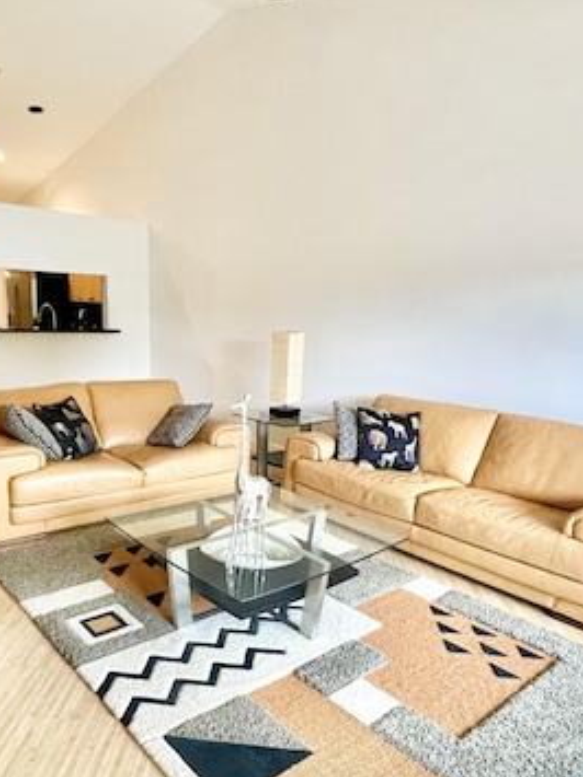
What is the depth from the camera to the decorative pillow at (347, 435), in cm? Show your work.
Edge pixels: (344, 401), (346, 461)
Physical size across the view ≈ 37.3 cm
Size in the image = √((346 - 344)² + (461 - 401)²) = 60 px
Focal length ≈ 560 px
Depth = focal length · physical size / size in the image = 560 · 37.3 / 60 = 348.1 cm
